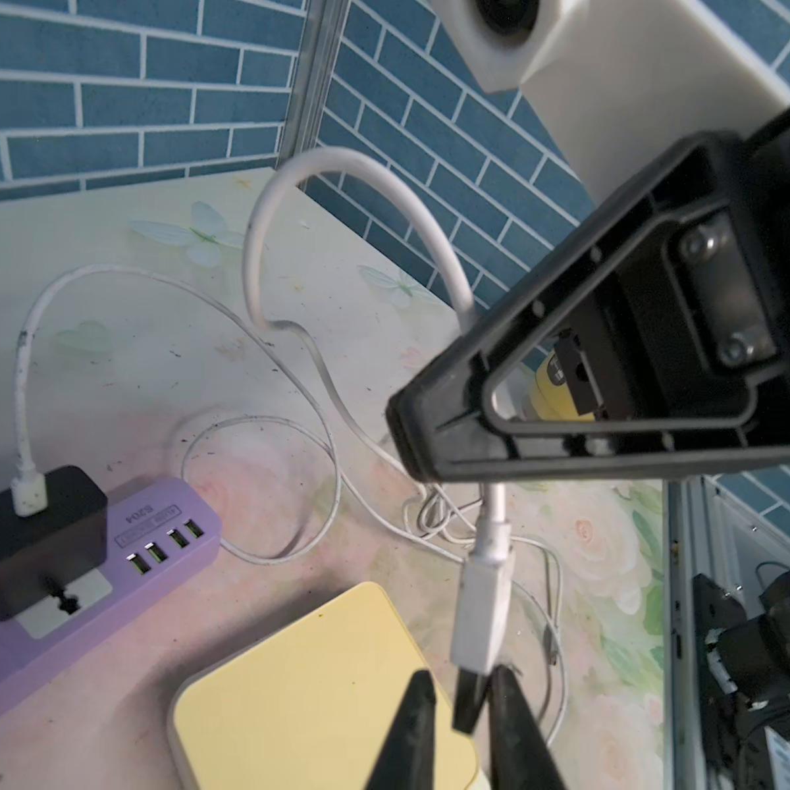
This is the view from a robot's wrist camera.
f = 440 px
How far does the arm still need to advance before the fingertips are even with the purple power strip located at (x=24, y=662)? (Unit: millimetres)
around 66 mm
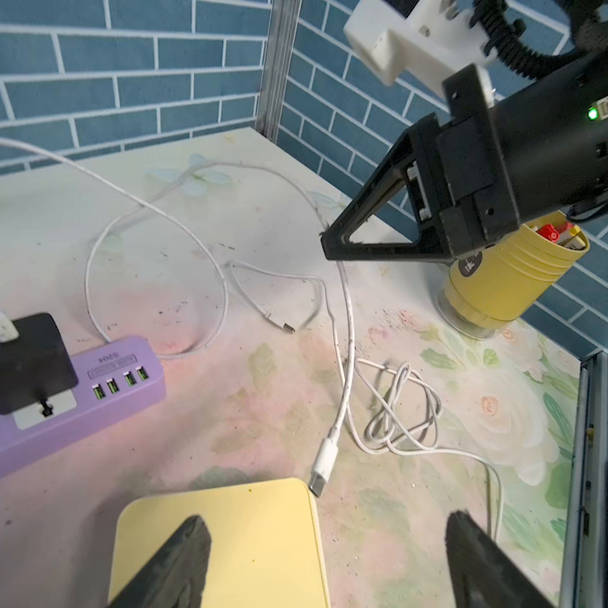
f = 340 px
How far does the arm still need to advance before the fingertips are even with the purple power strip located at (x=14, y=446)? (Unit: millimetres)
around 99 mm
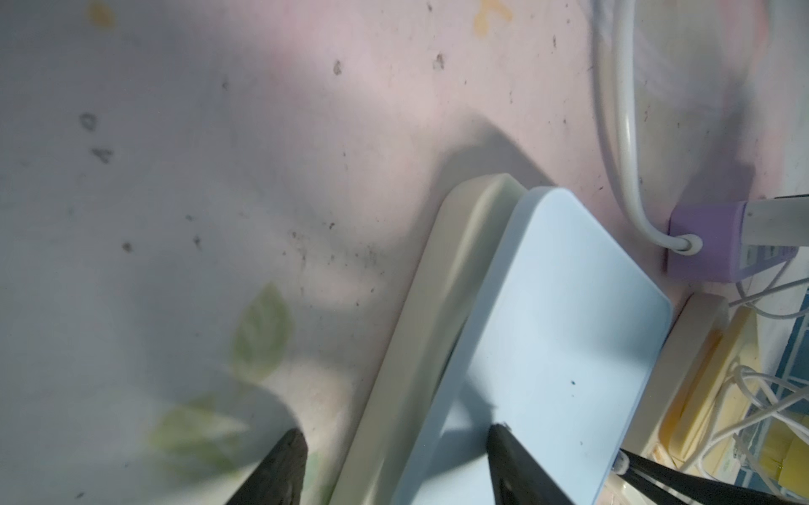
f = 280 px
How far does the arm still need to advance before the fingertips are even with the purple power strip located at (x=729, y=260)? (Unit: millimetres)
around 99 mm
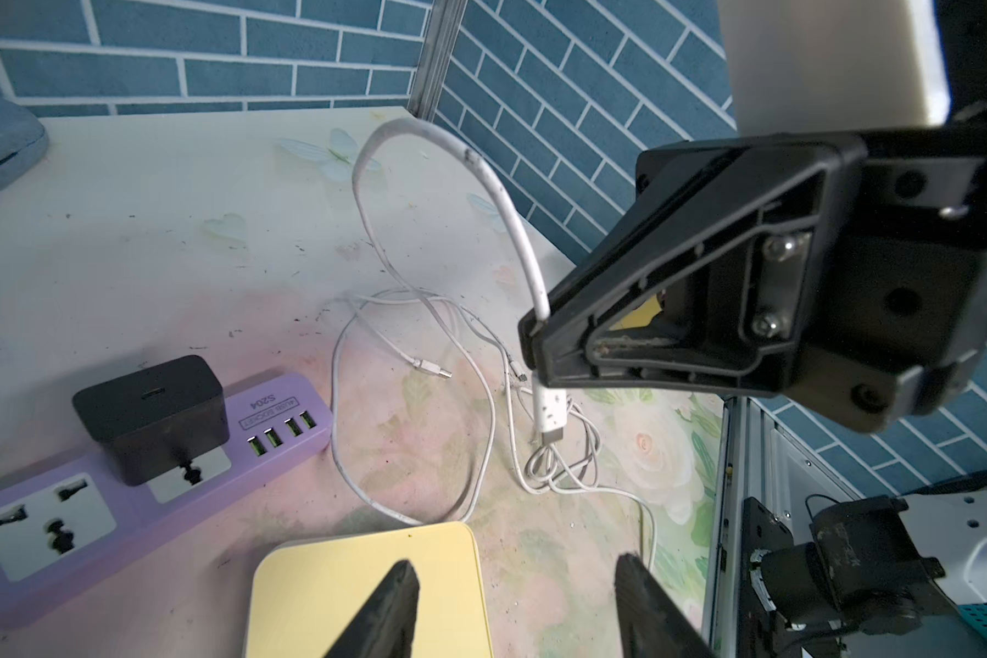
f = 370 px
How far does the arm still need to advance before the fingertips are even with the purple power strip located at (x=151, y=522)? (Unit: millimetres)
around 66 mm
